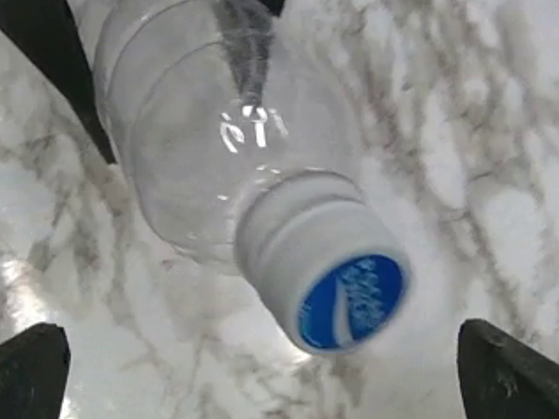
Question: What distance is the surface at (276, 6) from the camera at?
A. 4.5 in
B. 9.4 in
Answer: B.

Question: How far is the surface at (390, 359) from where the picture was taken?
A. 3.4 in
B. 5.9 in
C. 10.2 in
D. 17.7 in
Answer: D.

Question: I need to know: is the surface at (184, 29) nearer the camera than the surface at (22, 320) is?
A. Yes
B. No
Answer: A.

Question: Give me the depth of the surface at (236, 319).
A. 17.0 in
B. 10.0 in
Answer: A.

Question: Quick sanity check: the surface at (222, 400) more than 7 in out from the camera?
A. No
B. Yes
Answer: B.

